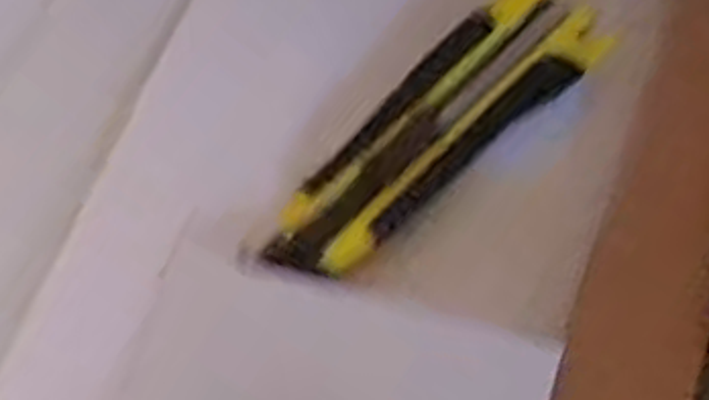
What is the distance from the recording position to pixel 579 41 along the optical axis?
380 mm

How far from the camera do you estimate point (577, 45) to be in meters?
0.379

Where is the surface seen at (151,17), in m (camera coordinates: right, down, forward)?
(-0.085, -0.077, 0.493)

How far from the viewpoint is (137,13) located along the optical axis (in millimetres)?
494

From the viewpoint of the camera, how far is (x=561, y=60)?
0.375 m

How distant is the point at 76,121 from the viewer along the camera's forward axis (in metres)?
0.517

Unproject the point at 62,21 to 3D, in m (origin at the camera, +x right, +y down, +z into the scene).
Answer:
(-0.123, -0.076, 0.499)

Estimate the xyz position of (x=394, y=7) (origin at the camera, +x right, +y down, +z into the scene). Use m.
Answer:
(0.016, -0.075, 0.449)

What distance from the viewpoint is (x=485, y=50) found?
1.231 ft

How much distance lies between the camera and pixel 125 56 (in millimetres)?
504

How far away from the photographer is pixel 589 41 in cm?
38.0

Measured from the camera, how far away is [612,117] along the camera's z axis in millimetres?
380
